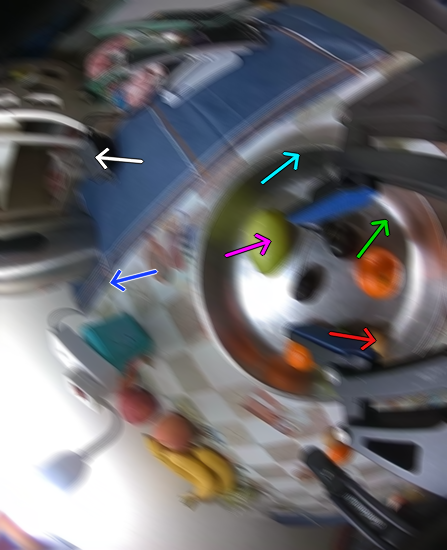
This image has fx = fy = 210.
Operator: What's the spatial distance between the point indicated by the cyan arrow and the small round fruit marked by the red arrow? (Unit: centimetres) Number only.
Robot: 17.2
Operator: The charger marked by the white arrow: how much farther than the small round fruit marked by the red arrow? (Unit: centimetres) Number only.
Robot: 8.4
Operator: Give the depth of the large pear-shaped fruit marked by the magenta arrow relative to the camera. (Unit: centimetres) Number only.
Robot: 16.1
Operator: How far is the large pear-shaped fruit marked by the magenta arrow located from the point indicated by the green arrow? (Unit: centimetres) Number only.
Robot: 10.9
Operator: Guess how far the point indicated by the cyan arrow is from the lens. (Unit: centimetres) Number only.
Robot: 14.0
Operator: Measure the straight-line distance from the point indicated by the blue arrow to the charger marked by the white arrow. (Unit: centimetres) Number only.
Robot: 20.0
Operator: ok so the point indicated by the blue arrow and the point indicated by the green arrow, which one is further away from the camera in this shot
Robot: point indicated by the blue arrow
